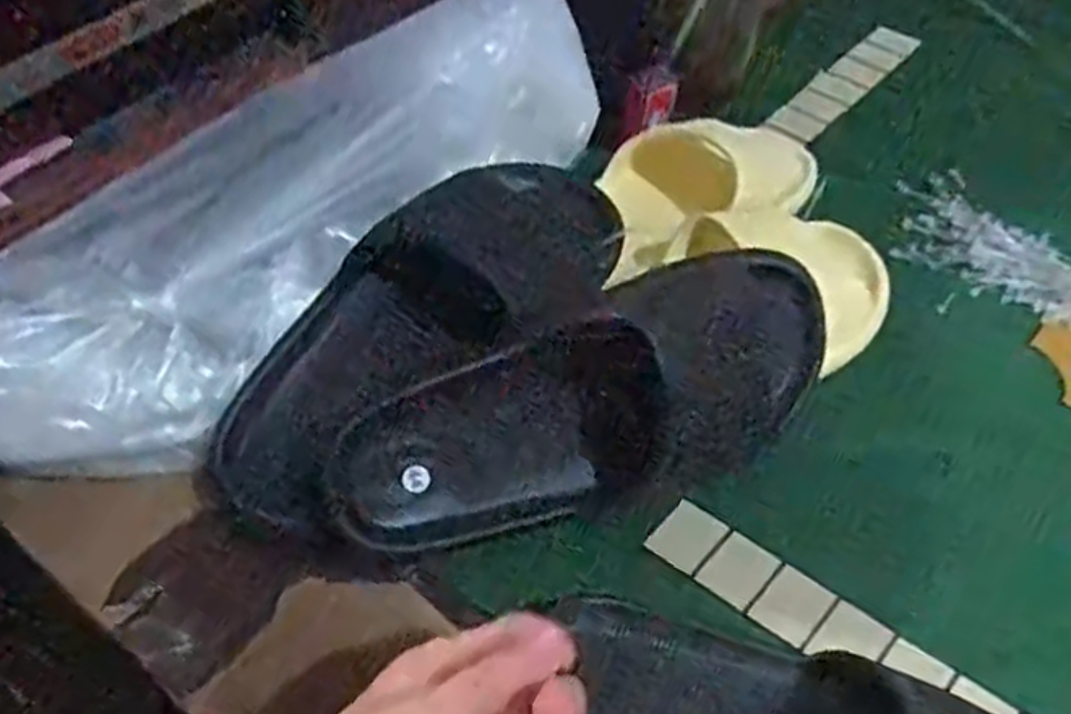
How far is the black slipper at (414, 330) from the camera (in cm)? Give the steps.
Edges: (217, 498), (580, 177)
Actual span parallel to the image plane ≈ 25.7 cm
Span in the image = √((580 − 217)² + (498 − 177)²) = 485 px
Focal length ≈ 970 px
Distance from the camera = focal length × actual span ÷ span in the image = 970 × 25.7 ÷ 485 = 51.4 cm
